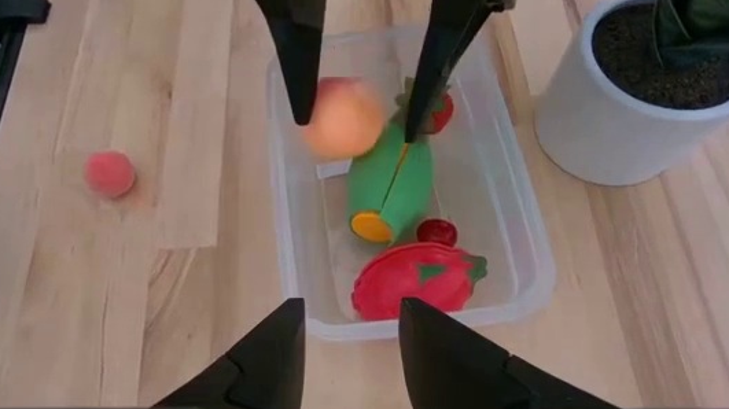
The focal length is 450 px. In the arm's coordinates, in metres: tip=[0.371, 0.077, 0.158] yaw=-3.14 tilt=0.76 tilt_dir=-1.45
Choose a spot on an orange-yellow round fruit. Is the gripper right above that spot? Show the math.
Orange-yellow round fruit: at (342, 131)
Going straight down, the gripper lands at: (367, 381)
Gap right in the picture ~ -0.009 m
Gap up in the picture ~ 0.130 m
Picture right, in the arm's axes = (cos(yaw), sin(yaw)) = (cos(-3.14), sin(-3.14)) = (-1.000, -0.002)
Picture up, in the arm's axes = (-sin(yaw), cos(yaw)) = (0.002, -1.000)
Move = gap right * picture right + gap up * picture up = -0.009 * (-1.000, -0.002) + 0.130 * (0.002, -1.000) = (0.009, -0.130) m
Target = tip + move = (0.371, 0.077) + (0.009, -0.130) = (0.380, -0.053) m
Distance to move = sqrt(0.009**2 + (-0.130)**2) = 0.130 m
Lined up (within 0.02 m)? 0.130 >= 0.02, so no
